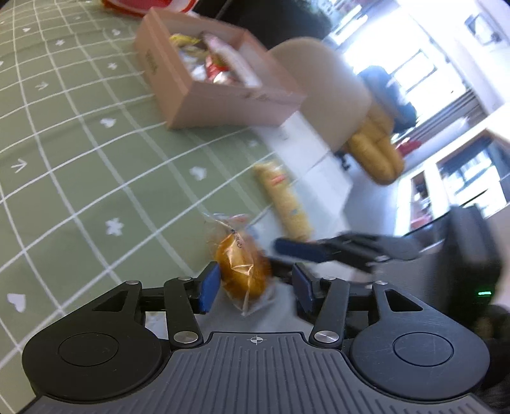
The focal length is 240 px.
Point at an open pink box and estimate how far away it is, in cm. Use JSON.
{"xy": [204, 95], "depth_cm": 21.6}
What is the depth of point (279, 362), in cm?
5.1
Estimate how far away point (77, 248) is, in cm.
13.4
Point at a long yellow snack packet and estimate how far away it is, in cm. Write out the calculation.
Pixel: (287, 204)
Edge pixels: (274, 205), (295, 195)
Span in pixels = √((295 − 274)² + (205 − 195)²) = 23 px
True span ≈ 2.6 cm
Depth = focal length × true span / span in pixels = 240 × 2.6 / 23 = 27.1 cm
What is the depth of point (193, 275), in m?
0.18
